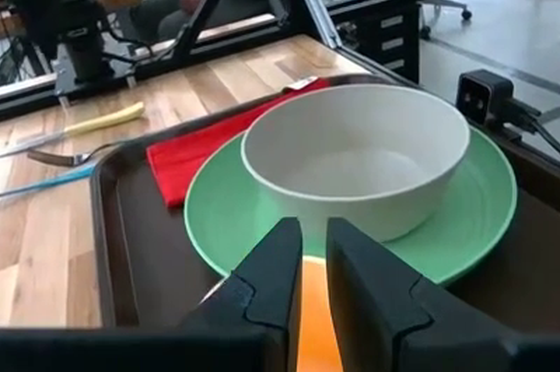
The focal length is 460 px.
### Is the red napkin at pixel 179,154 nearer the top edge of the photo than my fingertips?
yes

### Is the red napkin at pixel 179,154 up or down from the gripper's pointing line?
down

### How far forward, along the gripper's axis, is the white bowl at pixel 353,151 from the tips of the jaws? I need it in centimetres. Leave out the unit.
31.4

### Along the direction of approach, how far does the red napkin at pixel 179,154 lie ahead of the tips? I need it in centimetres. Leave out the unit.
37.8

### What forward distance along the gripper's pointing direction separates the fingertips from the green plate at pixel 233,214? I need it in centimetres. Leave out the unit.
25.3

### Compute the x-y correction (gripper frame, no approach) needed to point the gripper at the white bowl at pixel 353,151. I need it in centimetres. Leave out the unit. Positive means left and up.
(-6.1, -8.2)

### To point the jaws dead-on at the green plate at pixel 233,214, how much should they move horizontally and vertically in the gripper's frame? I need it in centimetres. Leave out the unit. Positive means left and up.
(+4.9, -11.8)

